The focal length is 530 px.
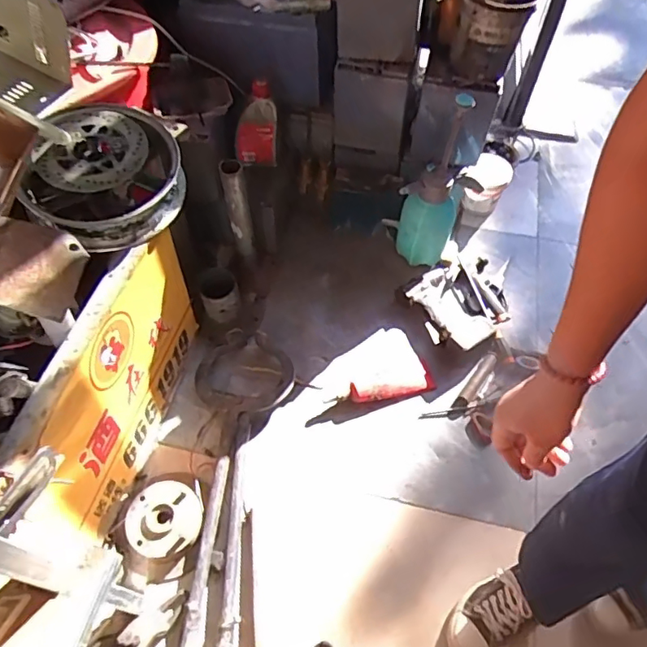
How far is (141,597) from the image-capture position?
907 mm

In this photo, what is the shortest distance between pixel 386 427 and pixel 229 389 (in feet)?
1.170

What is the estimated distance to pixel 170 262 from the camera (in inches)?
38.37

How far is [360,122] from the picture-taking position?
126.1cm

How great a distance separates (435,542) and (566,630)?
0.854ft

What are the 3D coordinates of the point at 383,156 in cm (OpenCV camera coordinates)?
(15.6, -43.7, 137.7)

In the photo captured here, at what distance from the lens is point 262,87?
112.5 centimetres

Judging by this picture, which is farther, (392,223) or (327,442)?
(392,223)

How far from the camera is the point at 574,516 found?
673 millimetres

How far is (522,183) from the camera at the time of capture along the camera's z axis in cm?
155.9

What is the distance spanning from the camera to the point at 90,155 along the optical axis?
2.694ft

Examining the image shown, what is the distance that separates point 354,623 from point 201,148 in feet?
3.124

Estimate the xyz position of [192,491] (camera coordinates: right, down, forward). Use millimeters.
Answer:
(-248, 317, 993)

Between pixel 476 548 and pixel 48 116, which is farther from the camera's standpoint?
pixel 476 548

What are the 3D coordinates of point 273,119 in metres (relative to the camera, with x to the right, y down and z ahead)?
(-0.113, -0.460, 1.190)

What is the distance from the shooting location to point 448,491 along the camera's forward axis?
3.548 ft

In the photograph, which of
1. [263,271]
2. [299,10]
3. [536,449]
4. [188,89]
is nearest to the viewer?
[536,449]

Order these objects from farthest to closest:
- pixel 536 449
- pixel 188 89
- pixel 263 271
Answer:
1. pixel 263 271
2. pixel 188 89
3. pixel 536 449

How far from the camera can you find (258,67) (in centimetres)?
113.4

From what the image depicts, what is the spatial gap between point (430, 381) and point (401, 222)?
41.4 cm

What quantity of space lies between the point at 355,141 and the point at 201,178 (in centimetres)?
41.9

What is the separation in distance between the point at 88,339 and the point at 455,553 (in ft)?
2.526

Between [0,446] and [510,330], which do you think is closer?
[0,446]
